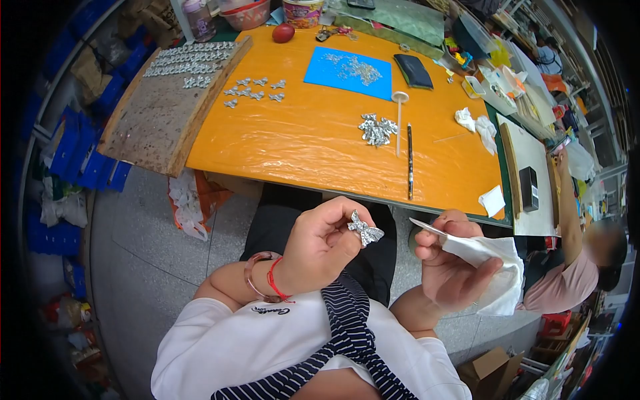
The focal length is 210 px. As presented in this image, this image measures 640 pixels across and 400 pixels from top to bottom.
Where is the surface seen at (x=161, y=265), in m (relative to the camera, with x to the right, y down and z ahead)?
(-1.070, 0.436, 0.923)

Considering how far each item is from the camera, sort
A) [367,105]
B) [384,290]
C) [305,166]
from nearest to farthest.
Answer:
[305,166]
[367,105]
[384,290]

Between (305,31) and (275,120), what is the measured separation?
1.061 feet

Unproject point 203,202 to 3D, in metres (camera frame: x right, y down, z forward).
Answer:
(-0.476, 0.023, 0.670)

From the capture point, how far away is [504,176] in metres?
0.428

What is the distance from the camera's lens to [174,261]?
0.946m

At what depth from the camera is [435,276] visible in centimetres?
18.0

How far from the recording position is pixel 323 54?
0.416m

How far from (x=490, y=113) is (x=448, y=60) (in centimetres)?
21.8

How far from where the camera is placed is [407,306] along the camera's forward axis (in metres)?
0.249

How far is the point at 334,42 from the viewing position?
432mm

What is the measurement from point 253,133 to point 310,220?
0.902ft

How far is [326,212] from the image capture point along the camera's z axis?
165 millimetres

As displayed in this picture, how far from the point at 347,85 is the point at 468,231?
0.393 metres

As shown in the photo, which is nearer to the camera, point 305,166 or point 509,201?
point 305,166

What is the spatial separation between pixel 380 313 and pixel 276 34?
63.5cm

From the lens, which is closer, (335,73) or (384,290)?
(335,73)

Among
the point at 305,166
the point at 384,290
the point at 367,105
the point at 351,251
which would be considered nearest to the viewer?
the point at 351,251

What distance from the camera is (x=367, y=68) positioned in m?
0.422

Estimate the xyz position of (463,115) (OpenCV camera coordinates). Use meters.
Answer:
(0.338, -0.206, 0.406)

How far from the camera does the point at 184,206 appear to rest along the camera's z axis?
25.65 inches

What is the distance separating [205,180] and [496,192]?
0.959 m
